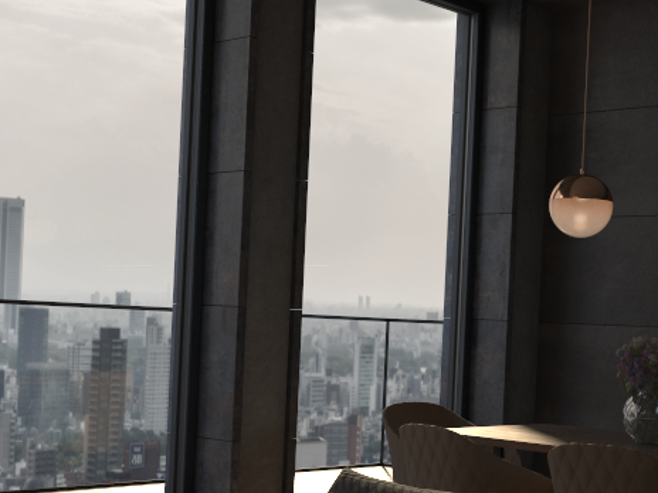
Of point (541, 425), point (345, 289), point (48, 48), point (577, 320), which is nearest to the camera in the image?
point (541, 425)

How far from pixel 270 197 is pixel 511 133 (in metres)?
1.81

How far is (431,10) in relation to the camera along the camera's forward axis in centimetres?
694

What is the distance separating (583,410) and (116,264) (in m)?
2.82

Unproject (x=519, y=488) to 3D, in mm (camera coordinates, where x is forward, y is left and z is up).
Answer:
(3903, -604, -767)

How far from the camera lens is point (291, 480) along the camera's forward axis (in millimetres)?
5802

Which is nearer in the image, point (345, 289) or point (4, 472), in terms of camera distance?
point (4, 472)

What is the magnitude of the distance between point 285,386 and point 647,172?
2.36m

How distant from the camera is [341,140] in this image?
6.46 metres

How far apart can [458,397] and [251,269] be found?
74.0 inches

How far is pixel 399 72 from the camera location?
22.2ft

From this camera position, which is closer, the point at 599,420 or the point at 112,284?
the point at 112,284

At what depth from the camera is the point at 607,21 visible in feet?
22.9

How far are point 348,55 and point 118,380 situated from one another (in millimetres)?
2096

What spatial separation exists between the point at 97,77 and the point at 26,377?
4.27 ft

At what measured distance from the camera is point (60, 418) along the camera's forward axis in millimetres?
5329

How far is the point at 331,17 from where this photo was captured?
21.1 feet

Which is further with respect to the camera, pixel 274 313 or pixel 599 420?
pixel 599 420

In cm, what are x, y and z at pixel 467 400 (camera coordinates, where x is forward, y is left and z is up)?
(706, -79, -88)

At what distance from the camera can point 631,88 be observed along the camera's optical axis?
682 cm

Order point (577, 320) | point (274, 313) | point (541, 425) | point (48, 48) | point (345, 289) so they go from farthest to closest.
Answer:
point (577, 320), point (345, 289), point (274, 313), point (48, 48), point (541, 425)

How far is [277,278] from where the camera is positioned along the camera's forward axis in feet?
19.0

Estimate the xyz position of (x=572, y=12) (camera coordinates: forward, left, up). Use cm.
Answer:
(716, -139, 134)
